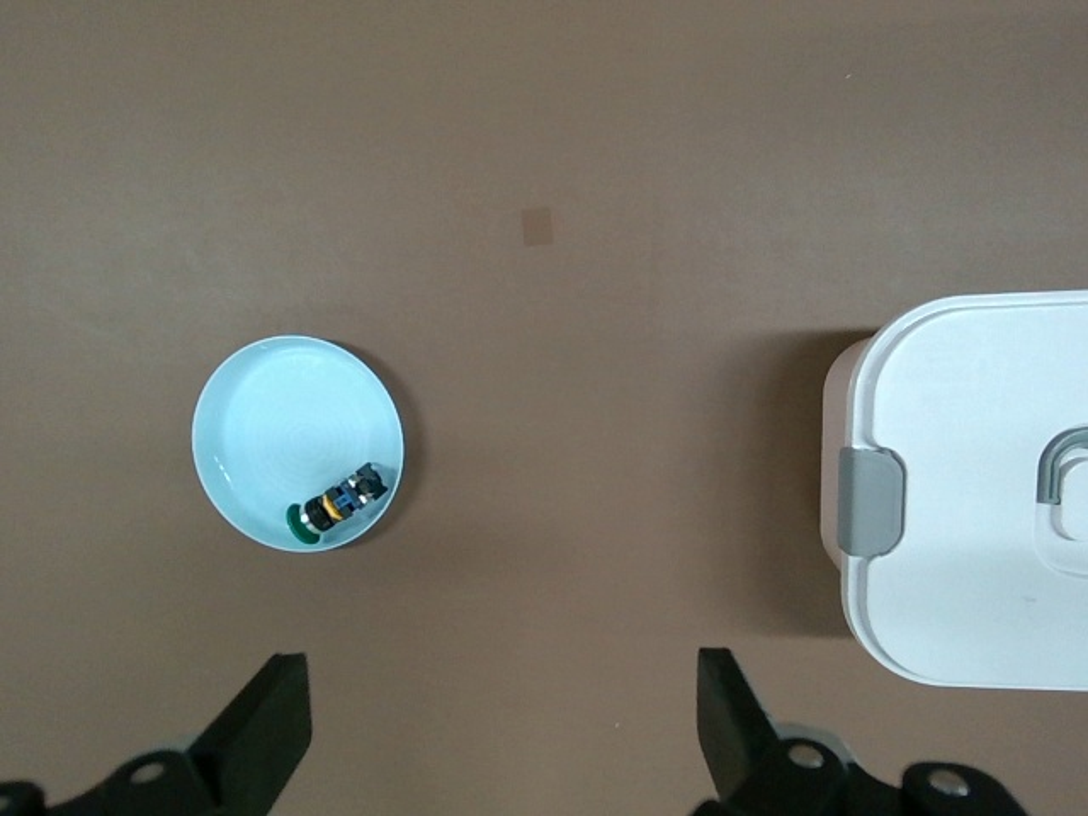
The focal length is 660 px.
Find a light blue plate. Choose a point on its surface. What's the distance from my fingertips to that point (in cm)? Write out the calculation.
Where the fingertips would meet: at (507, 664), depth ≈ 16.4 cm
Light blue plate: at (293, 415), depth ≈ 56.6 cm
Forward = object depth − fingertip depth = 56.6 − 16.4 = 40.2 cm
Right of the fingertips ≈ -21.0 cm
Down from the fingertips ≈ -6.2 cm
Total distance = √(forward² + right² + down²) = √(40.2² + (-21.0)² + (-6.2)²) = 45.8 cm
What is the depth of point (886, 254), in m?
0.512
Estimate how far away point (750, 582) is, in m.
0.550
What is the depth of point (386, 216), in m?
0.540
